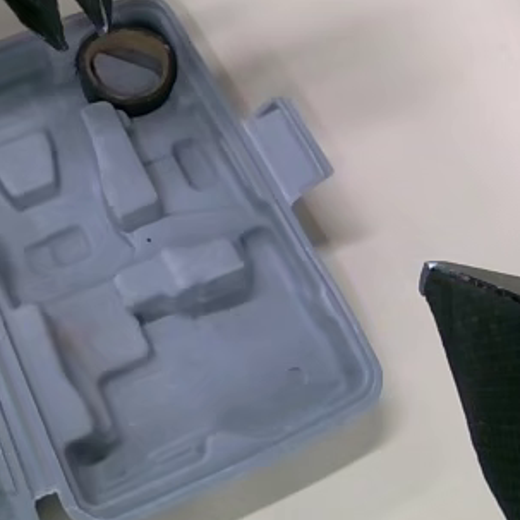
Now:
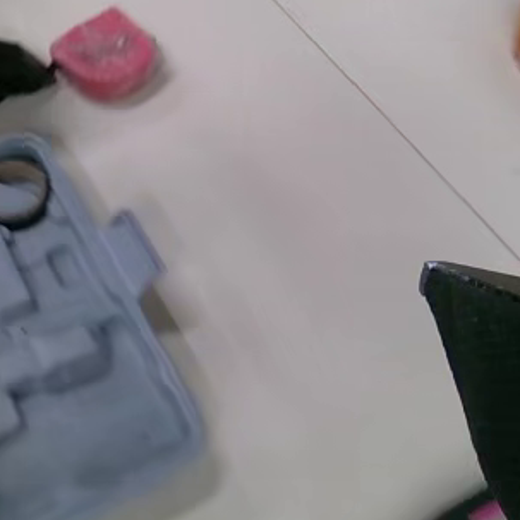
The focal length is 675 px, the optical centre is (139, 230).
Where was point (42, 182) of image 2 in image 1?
[166, 59]
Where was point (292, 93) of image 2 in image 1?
out of view
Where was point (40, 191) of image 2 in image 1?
[164, 69]
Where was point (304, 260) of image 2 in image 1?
[482, 169]
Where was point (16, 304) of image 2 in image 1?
[139, 207]
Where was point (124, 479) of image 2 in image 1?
[281, 425]
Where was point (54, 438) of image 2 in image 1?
[189, 370]
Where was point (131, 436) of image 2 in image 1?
[282, 373]
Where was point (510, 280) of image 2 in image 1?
on the gripper
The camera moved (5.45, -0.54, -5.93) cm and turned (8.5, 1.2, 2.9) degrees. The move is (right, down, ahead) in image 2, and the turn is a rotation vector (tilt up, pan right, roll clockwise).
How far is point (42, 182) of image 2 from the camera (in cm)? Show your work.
Same point in image 1: (166, 59)
Lens distortion: small
With the camera's turn undone = (166, 59) rotated by (-8.5, -1.2, -2.9) degrees = (145, 162)
Parallax in x = 145 - 42 = 103 px
Pixels from centre = 145 - 139 = 6 px
Depth = (focal length * move right - pixels from centre * move ahead) / parallax = (675 * 5.45 - 6 * (-5.93)) / 103 = (3678.75 - (-35.58)) / 103 = 3714.33 / 103 = 36.1 cm
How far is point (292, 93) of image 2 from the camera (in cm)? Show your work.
Same point in image 1: out of view, so can't triangulate
Depth by eye ~ 41.5 cm
